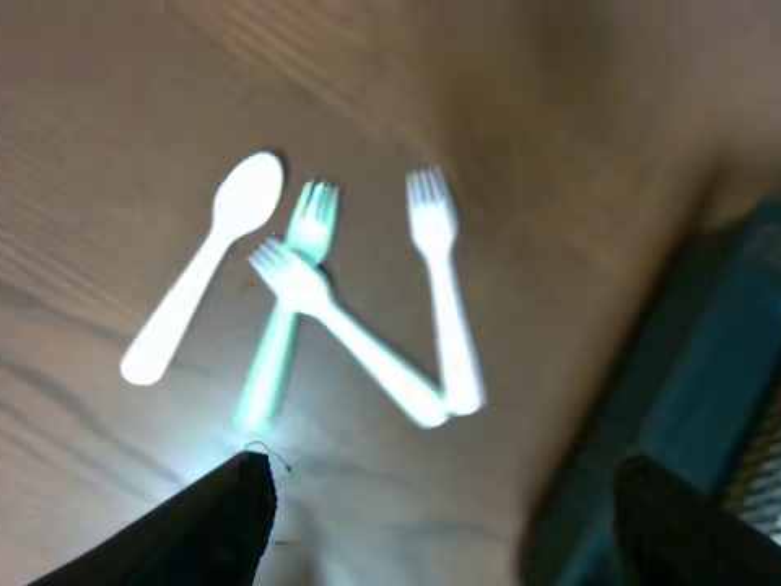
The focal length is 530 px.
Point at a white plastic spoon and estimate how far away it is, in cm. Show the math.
Position in the image: (253, 186)
Edge pixels: (123, 379), (275, 157)
Span in pixels = √((275 − 123)² + (379 − 157)²) = 269 px
Physical span ≈ 16.5 cm
Depth = focal length × physical span ÷ span in pixels = 530 × 16.5 ÷ 269 = 32.5 cm
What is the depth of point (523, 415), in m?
0.354
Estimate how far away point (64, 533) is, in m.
0.323
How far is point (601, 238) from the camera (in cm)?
35.6
